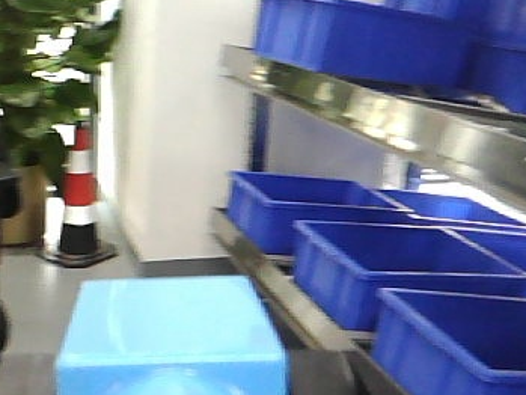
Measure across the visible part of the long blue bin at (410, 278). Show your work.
Actual size ≈ 52.3 cm
Edge pixels: (294, 274), (520, 283)
Apparent size = √((520 − 294)² + (283 − 274)²) = 226 px
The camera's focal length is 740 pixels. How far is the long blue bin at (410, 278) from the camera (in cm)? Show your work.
Distance from the camera = focal length × actual size ÷ apparent size = 740 × 52.3 ÷ 226 = 171.2 cm
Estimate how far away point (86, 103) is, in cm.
271.1
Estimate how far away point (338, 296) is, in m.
1.750
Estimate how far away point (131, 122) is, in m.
2.678
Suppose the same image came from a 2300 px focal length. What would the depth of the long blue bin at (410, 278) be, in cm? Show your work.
Distance from the camera = focal length × actual size ÷ apparent size = 2300 × 52.3 ÷ 226 = 532.3 cm
